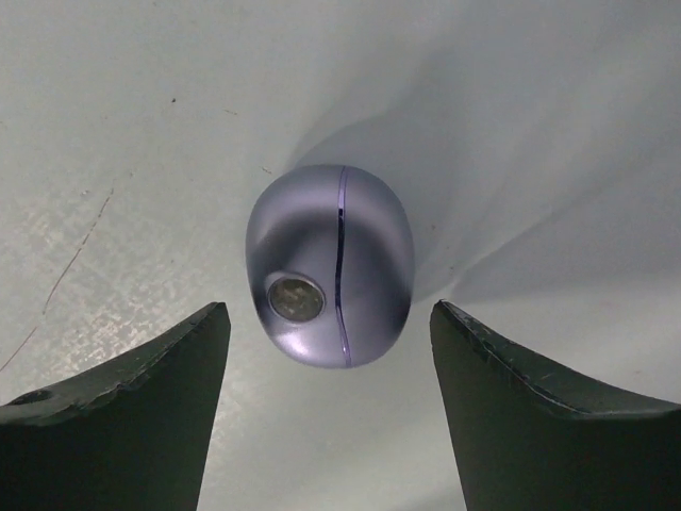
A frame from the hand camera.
How far is the purple charging case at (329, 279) from my fingertips? Use a full sentence. -> The purple charging case is located 0.031 m from the end effector's fingertips.
